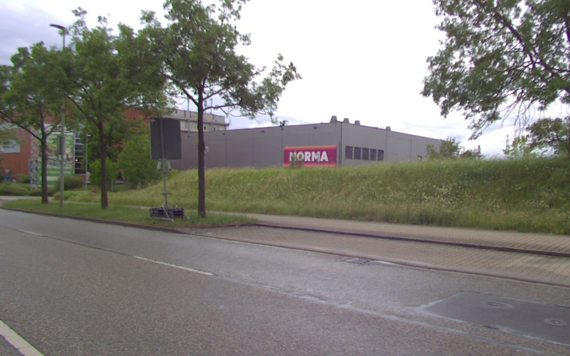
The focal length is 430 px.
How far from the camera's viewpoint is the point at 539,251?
8.87 m

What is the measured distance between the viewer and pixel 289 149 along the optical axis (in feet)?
258

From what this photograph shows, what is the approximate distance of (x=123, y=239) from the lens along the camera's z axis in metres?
13.9

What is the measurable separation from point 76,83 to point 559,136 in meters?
45.1

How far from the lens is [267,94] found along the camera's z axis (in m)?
14.2

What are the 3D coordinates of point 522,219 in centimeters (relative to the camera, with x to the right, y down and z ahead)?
(695, 119, 1201)

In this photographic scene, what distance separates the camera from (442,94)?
1635cm

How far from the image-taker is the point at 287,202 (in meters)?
22.5

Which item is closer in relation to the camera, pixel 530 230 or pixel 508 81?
pixel 530 230

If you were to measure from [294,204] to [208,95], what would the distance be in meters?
7.56

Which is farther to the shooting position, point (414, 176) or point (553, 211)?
point (414, 176)

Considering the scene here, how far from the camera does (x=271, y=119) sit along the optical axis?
15501mm

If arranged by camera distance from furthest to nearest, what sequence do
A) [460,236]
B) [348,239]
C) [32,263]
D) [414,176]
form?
[414,176] → [348,239] → [460,236] → [32,263]

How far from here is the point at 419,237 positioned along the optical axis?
1155 centimetres

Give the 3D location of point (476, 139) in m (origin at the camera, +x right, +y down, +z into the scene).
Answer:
(8.28, -1.63, 17.90)

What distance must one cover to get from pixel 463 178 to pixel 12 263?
15.5 metres

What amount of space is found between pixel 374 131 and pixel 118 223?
209 feet

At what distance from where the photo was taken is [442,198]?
16.3m

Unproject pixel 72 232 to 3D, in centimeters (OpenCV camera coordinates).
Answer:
(-742, 188, 1615)

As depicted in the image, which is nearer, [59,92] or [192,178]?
[59,92]

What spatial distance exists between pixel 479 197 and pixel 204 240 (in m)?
10.1

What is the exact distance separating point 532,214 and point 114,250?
11544 millimetres

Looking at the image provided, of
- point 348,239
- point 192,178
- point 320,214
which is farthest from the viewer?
point 192,178
